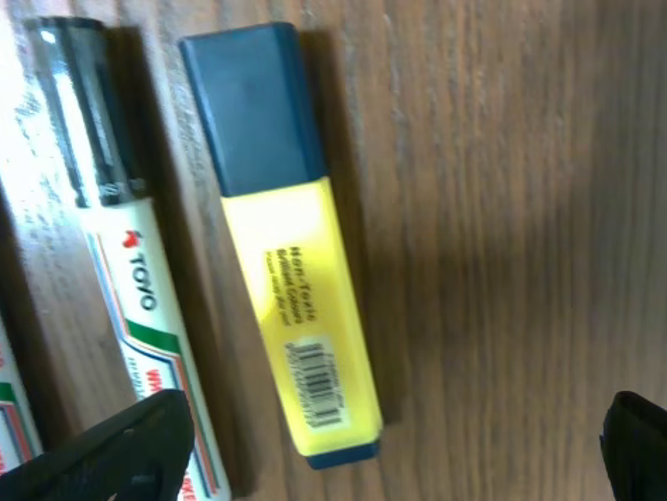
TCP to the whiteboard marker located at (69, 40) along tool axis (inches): 1.3
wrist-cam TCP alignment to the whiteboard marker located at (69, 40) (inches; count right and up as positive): -2.6, +2.8
